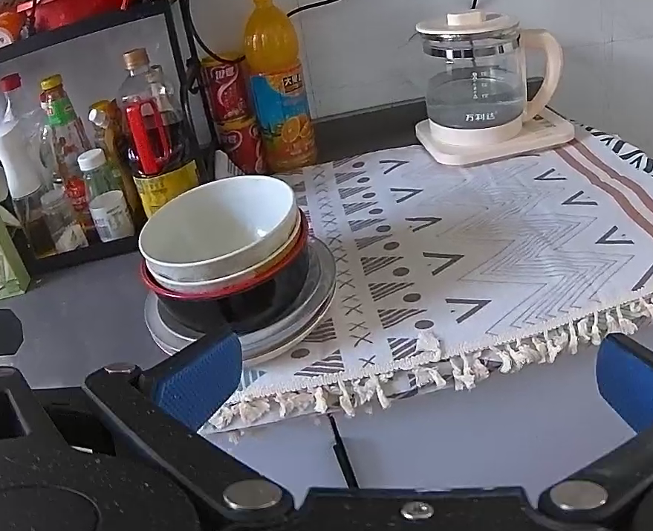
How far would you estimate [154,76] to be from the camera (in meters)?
0.683

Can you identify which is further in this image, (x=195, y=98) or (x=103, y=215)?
(x=195, y=98)

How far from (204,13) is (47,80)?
274 mm

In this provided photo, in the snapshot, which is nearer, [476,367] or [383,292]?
[476,367]

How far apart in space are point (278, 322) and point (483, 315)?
7.84 inches

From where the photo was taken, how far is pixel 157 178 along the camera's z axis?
71.6 centimetres

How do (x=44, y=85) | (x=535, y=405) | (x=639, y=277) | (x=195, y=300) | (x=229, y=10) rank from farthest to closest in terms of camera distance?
(x=229, y=10)
(x=44, y=85)
(x=535, y=405)
(x=639, y=277)
(x=195, y=300)

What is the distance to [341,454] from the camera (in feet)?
1.993

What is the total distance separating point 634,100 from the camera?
3.266 ft

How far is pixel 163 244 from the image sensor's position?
535mm

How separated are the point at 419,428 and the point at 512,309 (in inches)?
7.03

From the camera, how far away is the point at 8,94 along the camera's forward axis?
753mm

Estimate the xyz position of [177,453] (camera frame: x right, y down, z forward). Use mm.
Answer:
(-20, 25, 70)

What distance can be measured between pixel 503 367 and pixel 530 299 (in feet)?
0.258

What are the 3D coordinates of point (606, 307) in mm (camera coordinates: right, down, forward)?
(280, 48, 508)

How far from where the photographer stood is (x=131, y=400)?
8.3cm

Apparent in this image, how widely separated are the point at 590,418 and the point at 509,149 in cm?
40.3

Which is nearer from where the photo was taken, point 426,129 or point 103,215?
point 103,215

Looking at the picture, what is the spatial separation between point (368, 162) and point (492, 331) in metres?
0.410

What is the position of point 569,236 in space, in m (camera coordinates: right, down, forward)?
(0.281, -0.030, 0.598)

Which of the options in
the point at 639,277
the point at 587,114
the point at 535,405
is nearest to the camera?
the point at 639,277

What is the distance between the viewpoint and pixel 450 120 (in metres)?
0.771

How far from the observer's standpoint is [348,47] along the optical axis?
34.08 inches
